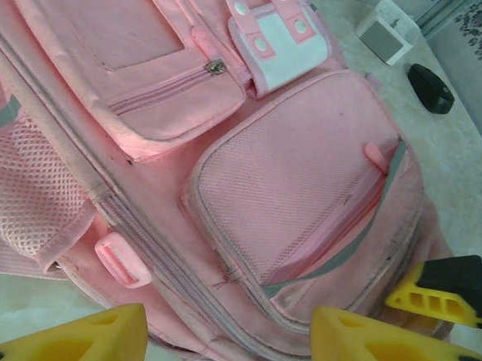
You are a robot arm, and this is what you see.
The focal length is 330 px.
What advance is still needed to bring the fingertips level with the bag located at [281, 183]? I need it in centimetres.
14.2
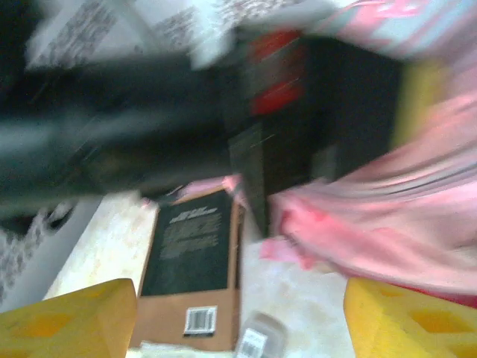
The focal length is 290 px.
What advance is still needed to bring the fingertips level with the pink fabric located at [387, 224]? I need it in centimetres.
6.7
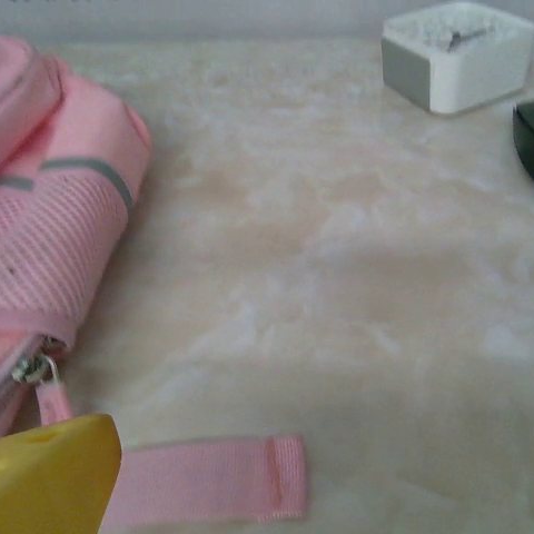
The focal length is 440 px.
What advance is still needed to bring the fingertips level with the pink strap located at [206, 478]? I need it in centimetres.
3.9
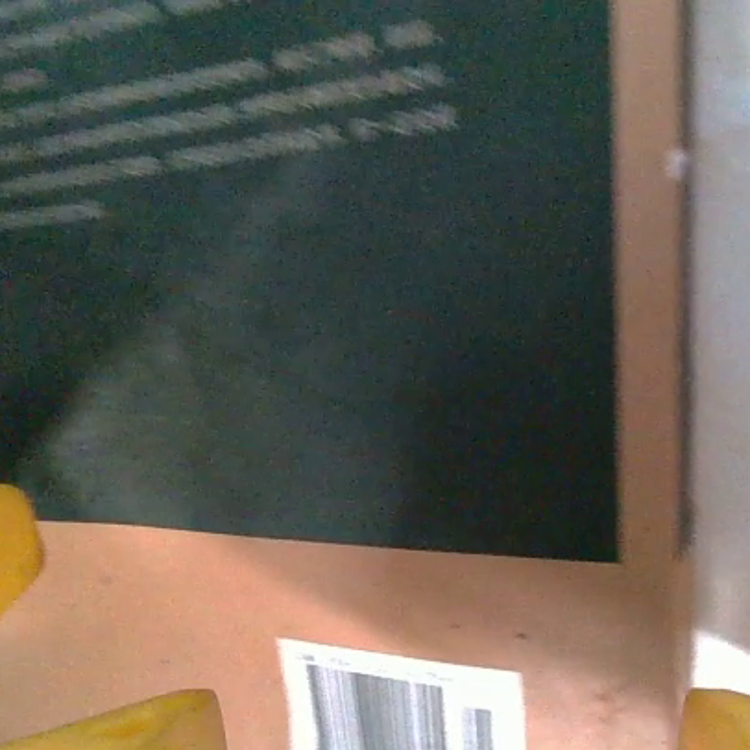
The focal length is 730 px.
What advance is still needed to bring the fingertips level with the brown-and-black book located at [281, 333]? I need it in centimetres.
3.6
